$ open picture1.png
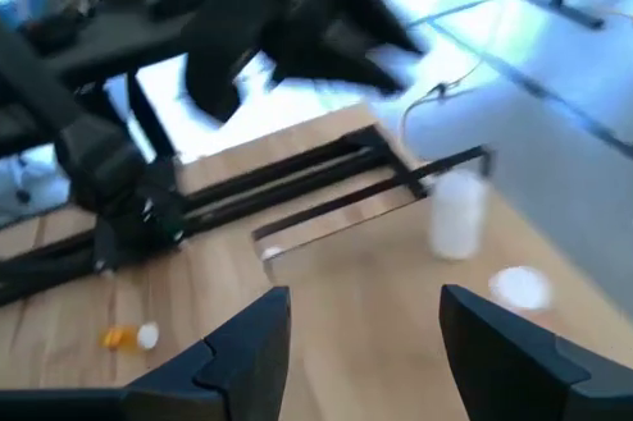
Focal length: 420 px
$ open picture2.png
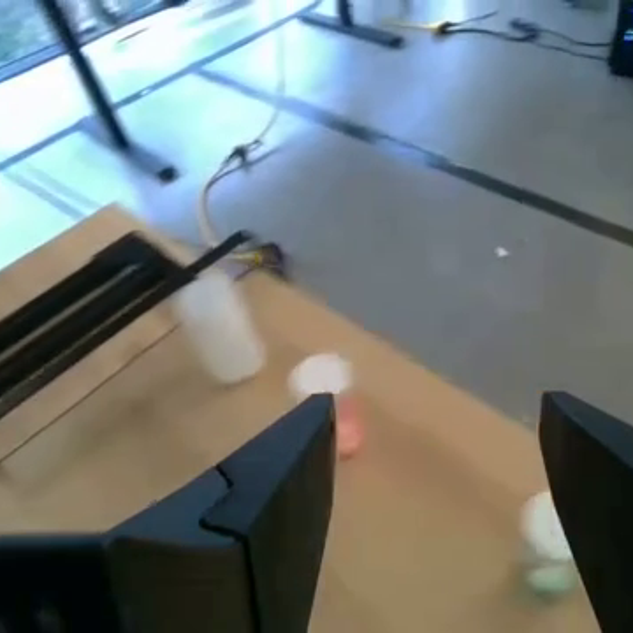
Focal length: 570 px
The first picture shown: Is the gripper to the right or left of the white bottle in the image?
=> left
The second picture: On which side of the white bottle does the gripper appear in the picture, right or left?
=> right
